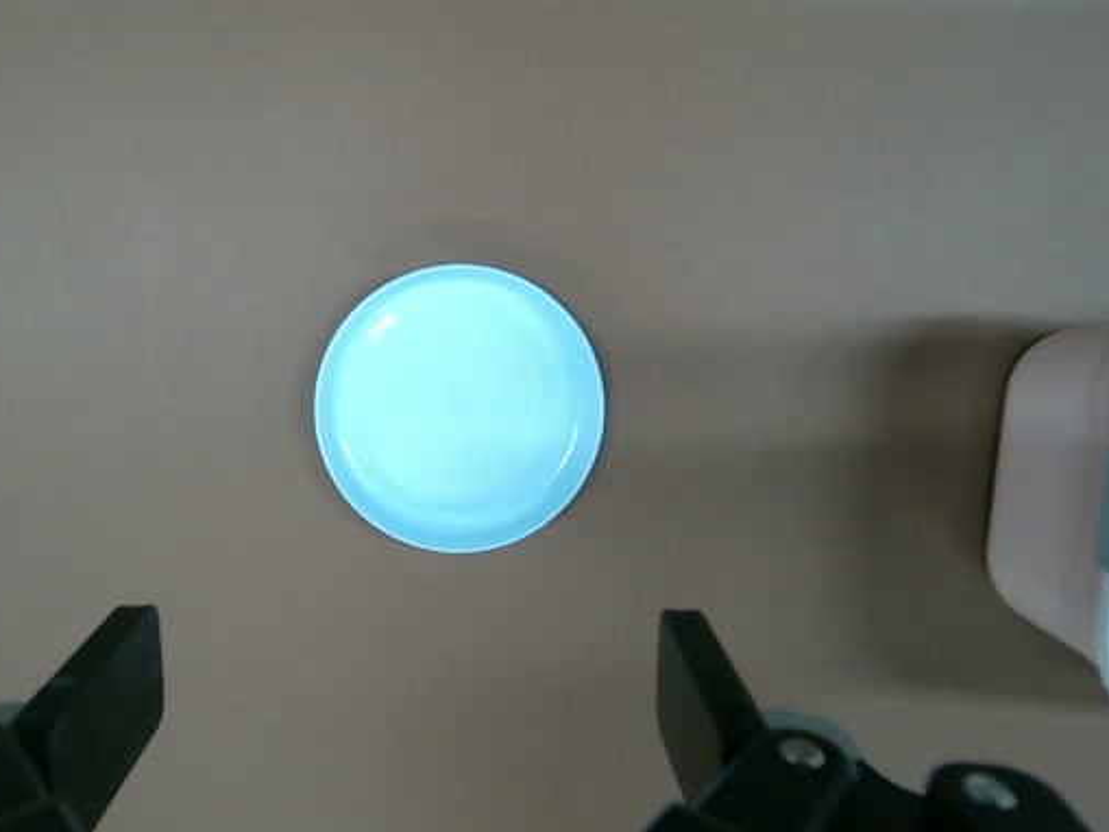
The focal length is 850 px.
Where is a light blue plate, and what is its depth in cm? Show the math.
Location: (458, 393)
Edges: (314, 409), (602, 409)
Span in pixels = 602 − 314 = 288 px
Real span ≈ 18.5 cm
Distance = focal length × real span / span in pixels = 850 × 18.5 / 288 = 54.6 cm
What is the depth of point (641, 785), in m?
0.572
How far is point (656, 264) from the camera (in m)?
0.562
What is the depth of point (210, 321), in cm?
55.6
